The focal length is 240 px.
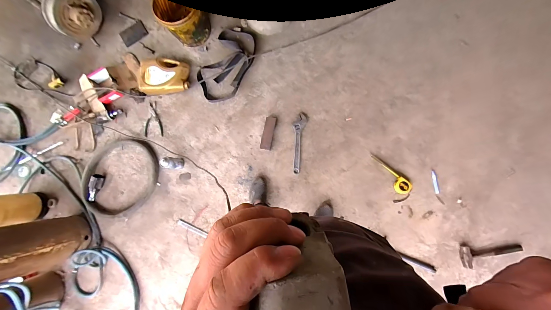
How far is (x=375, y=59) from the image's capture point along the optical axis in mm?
1450

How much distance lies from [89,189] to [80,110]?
0.548 m

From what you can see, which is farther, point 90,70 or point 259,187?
point 90,70

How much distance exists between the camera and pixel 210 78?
1516 millimetres

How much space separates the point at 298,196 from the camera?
1404mm

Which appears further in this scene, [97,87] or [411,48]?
[97,87]

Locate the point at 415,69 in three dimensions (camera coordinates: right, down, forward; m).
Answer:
(0.811, -0.498, 1.374)

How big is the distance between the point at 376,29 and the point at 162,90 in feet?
4.489

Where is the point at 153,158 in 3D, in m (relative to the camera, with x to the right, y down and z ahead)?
(-0.759, 0.022, 1.478)

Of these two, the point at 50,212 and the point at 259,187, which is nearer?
the point at 259,187

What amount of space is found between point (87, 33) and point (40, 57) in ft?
1.670

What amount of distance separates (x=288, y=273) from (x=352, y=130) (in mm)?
1366

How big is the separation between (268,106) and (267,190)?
513 mm

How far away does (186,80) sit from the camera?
4.883ft

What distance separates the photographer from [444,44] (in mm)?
1394

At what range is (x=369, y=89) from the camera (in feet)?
4.755

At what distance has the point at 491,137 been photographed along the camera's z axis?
135.5 centimetres

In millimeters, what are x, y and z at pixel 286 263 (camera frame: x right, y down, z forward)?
(6, 58, 126)

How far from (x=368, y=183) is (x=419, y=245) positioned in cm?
42.6

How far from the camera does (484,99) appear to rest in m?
1.358

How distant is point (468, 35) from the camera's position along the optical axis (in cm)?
133.1
